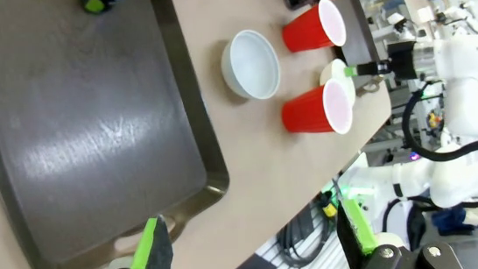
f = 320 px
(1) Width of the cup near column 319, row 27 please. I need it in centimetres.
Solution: 8.0 centimetres
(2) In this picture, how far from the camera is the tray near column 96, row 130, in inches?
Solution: 14.2 inches
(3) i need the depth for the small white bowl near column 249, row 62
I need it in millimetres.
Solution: 556 millimetres
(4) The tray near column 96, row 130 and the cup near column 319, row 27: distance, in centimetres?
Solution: 42.1 centimetres
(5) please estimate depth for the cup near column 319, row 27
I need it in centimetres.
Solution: 56.7 centimetres
